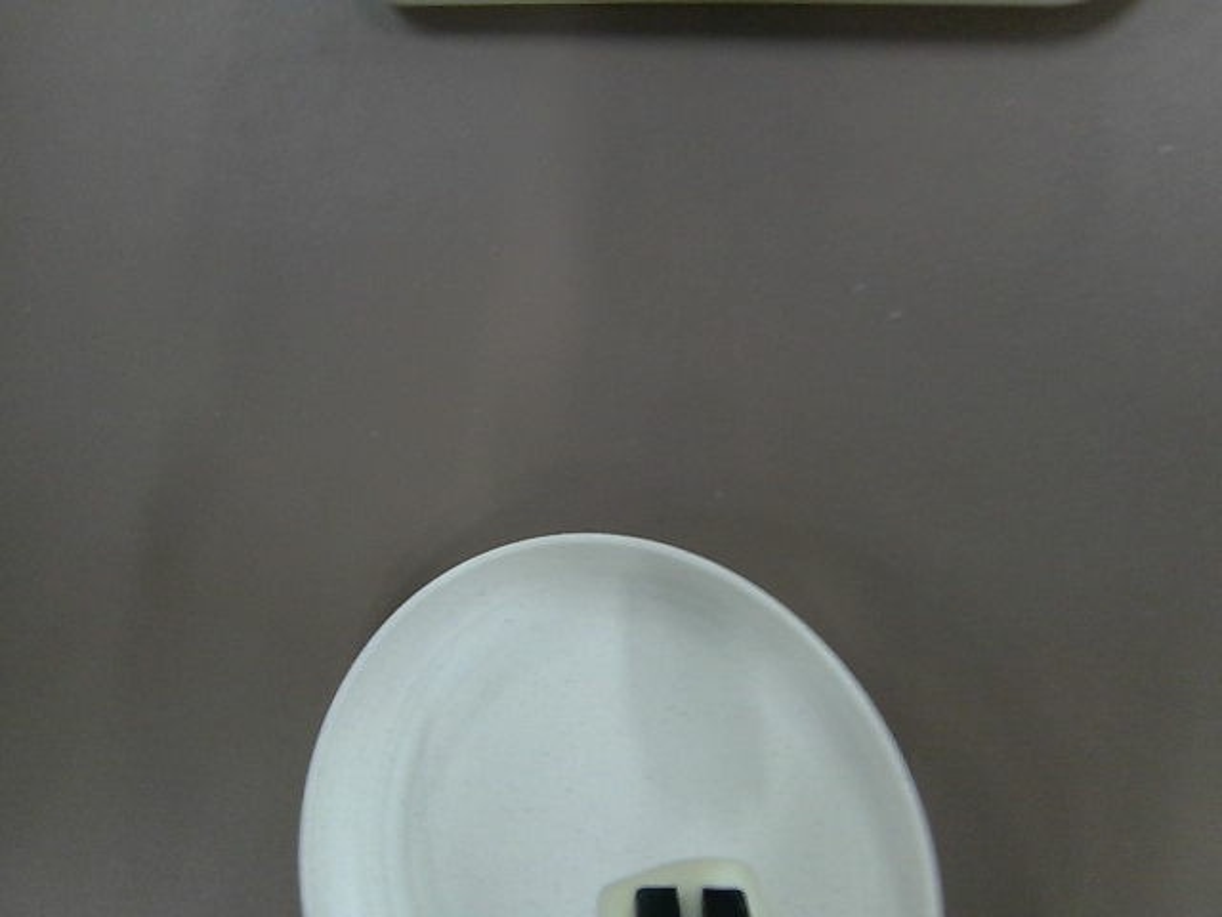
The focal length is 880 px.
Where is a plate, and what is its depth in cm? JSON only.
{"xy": [587, 711], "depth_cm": 29.0}
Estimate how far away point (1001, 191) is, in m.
0.27
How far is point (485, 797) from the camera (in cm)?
29.9
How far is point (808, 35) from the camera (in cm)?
30.2
